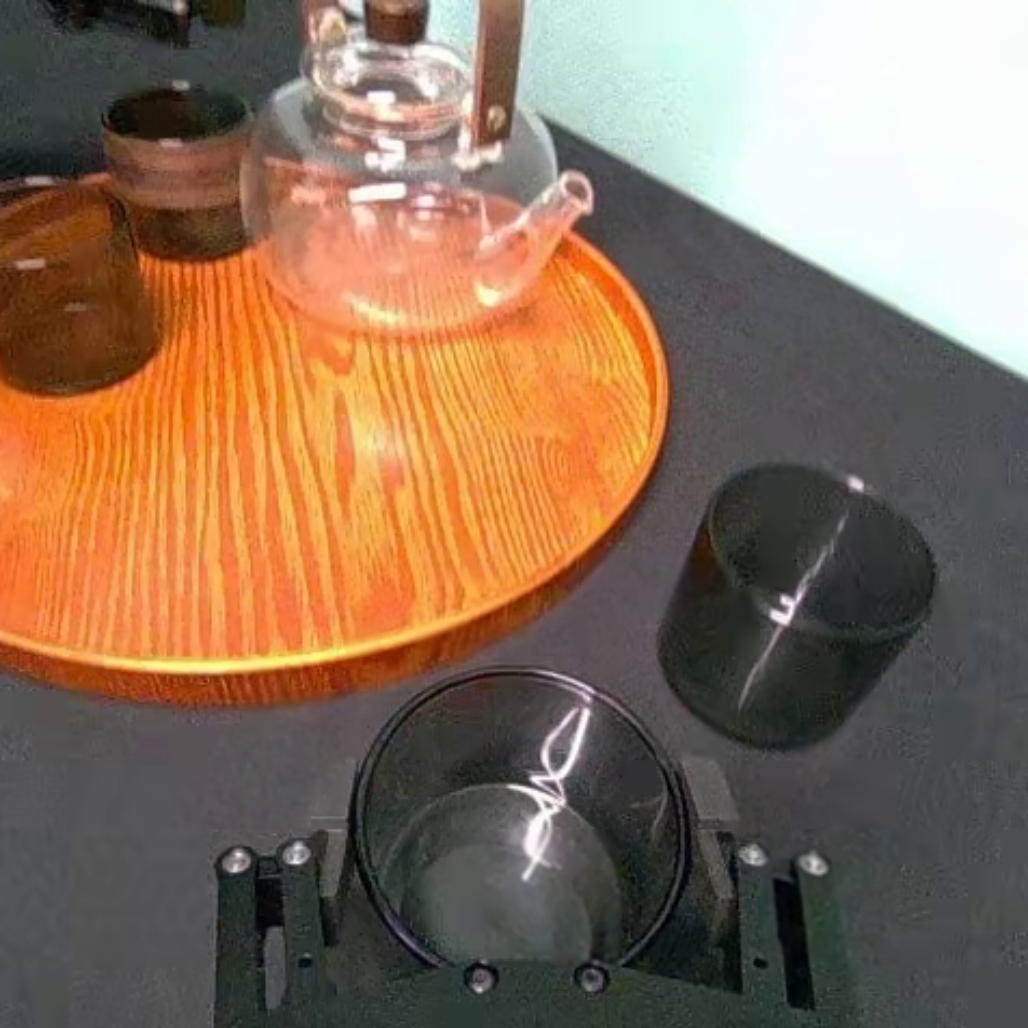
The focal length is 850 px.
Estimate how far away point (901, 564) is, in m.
0.245
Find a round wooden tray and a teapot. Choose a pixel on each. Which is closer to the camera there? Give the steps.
Round wooden tray: at (303, 508), depth ≈ 30.3 cm
Teapot: at (404, 195), depth ≈ 33.4 cm
Comparison: 30.3 < 33.4
Answer: round wooden tray
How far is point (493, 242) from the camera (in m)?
0.342
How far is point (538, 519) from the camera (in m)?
0.307
